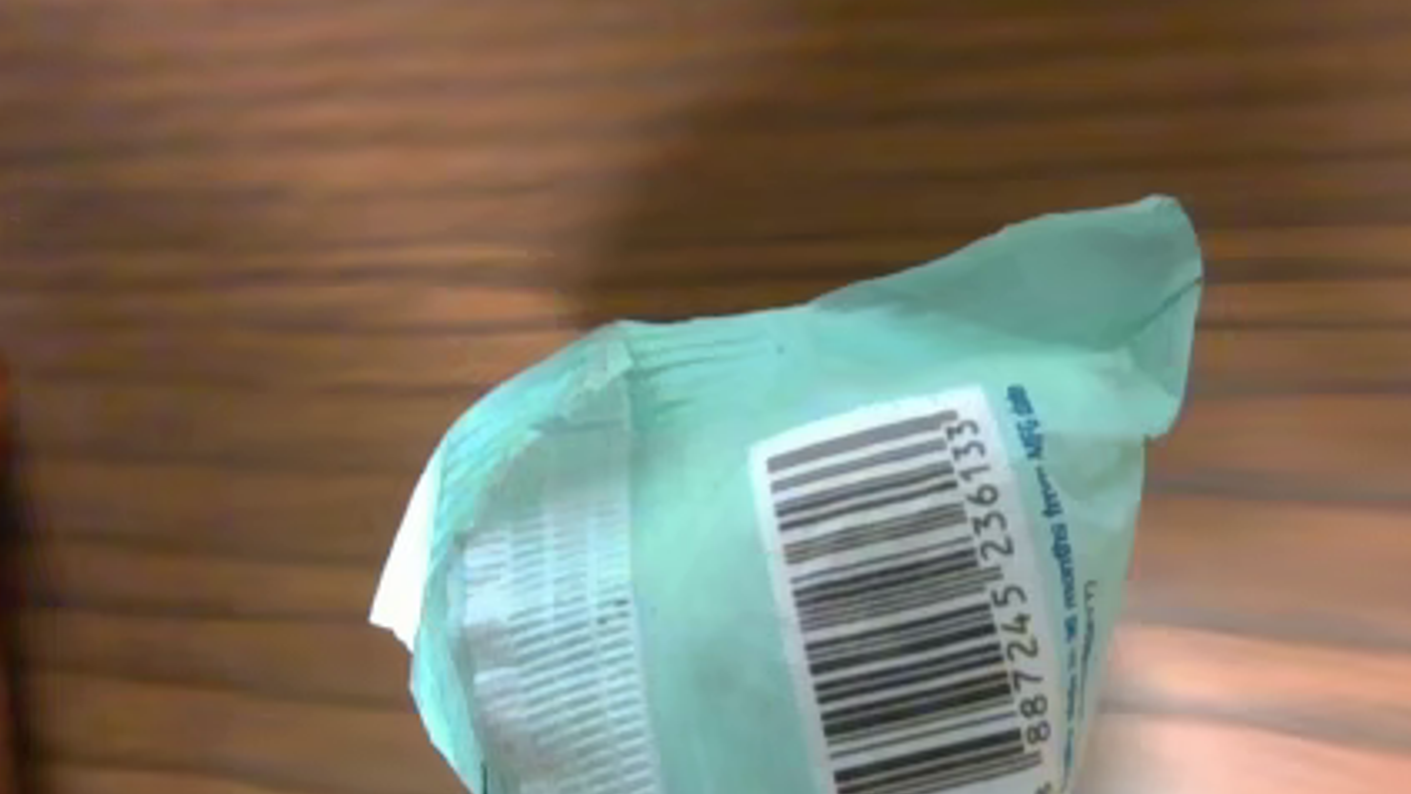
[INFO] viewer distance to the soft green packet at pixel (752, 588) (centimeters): 7
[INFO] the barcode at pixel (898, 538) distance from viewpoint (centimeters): 7
